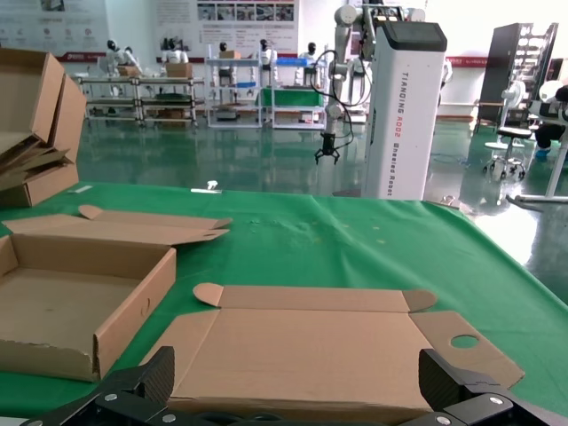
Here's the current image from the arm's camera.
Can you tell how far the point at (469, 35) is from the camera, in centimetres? The estimated depth of the point at (469, 35) from the camera is 500.9cm.
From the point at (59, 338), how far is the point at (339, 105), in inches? The real-world distance between the point at (59, 338) and the point at (339, 105) is approximately 75.7in.
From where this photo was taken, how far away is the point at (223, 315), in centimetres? The estimated depth of the point at (223, 315) from the camera is 40.8cm.
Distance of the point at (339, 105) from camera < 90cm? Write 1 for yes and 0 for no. 0
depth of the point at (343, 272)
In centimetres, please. Seen from the camera, the point at (343, 272) lies at a depth of 52.1cm.
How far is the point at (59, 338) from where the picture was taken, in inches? In camera coordinates, the point at (59, 338) has a depth of 14.9in.
